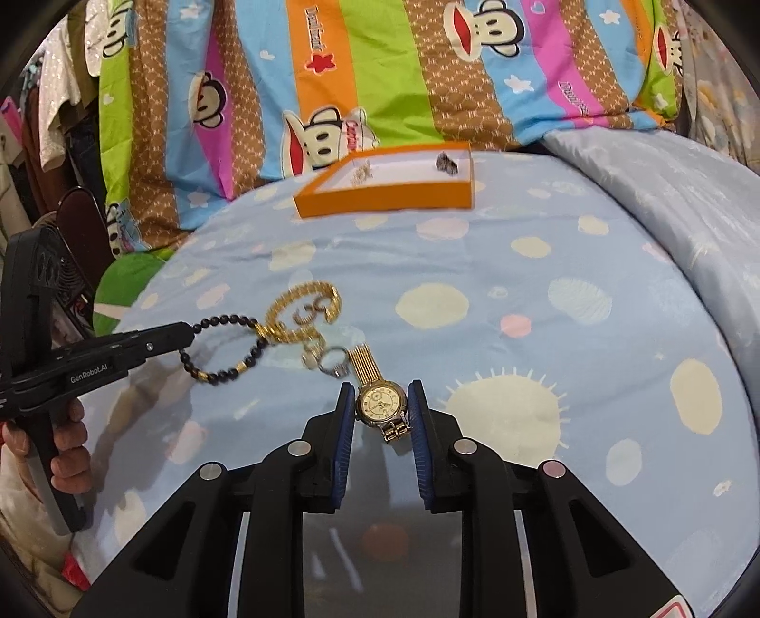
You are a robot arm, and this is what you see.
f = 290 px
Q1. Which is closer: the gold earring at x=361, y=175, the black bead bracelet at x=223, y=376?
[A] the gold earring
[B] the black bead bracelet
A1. B

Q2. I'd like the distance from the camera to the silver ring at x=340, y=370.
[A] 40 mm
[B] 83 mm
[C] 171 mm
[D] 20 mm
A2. C

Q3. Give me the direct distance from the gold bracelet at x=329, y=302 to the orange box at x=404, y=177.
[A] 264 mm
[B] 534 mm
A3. A

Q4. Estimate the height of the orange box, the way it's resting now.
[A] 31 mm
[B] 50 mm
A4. A

